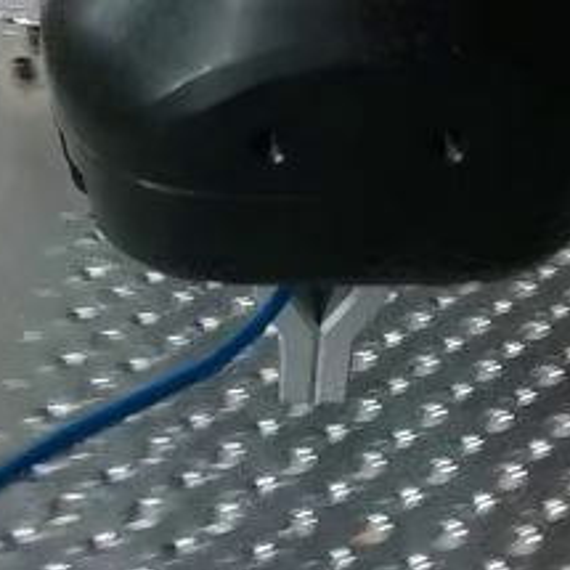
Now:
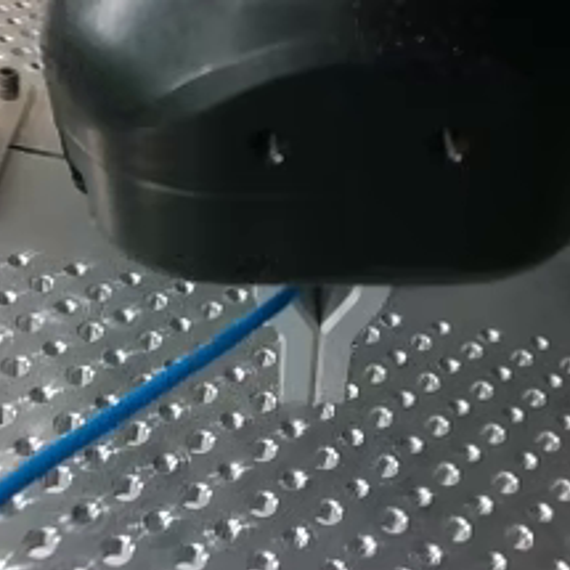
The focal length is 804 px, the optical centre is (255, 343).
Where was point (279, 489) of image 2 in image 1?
out of view
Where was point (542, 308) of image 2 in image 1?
out of view
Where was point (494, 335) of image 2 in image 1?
out of view
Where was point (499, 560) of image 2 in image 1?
out of view
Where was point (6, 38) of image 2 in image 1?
out of view
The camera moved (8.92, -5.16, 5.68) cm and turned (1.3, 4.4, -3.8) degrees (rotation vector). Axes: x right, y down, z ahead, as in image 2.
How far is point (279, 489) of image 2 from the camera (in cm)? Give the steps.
In image 1: out of view, so can't triangulate
Depth ≈ 24.2 cm
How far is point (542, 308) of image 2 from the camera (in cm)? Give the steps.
In image 1: out of view, so can't triangulate
Depth ≈ 32.9 cm
